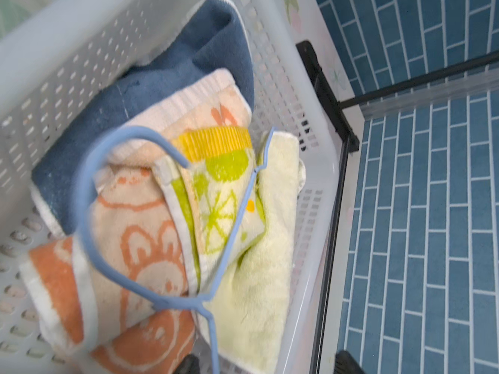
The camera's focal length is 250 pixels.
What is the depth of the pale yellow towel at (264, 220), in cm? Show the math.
Physical size ≈ 23.0 cm
Endpoints: (234, 362), (284, 132)
Size in the image = √((284 − 234)² + (362 − 132)²) = 235 px
Distance = focal length × physical size ÷ size in the image = 250 × 23.0 ÷ 235 = 24.5 cm
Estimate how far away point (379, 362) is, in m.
0.58
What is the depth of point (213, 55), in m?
0.23
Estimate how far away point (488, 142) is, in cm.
60.9
